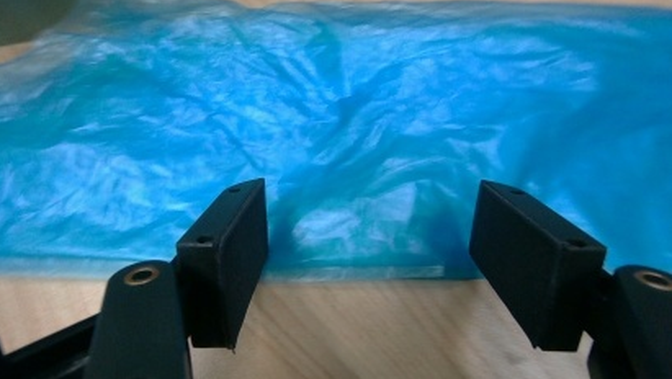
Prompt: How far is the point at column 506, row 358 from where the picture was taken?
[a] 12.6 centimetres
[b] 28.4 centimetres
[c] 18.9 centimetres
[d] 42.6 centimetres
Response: a

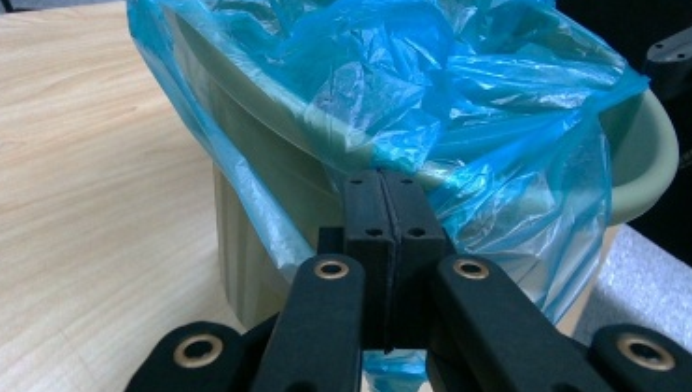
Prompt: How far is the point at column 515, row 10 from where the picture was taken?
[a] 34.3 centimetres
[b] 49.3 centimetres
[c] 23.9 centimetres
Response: c

